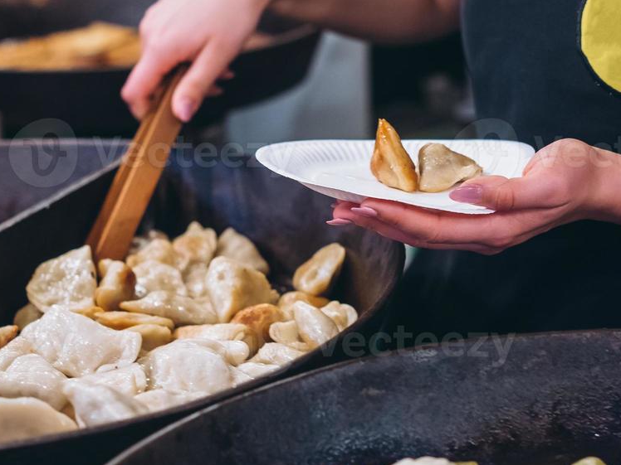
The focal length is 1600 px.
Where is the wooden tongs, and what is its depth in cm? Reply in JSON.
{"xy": [137, 176], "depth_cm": 117.1}
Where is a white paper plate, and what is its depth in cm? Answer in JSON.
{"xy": [359, 181], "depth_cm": 98.9}
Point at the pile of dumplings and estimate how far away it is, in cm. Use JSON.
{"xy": [97, 349], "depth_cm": 101.0}
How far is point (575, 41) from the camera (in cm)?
108.0
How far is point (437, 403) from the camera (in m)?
0.92
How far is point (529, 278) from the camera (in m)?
1.14
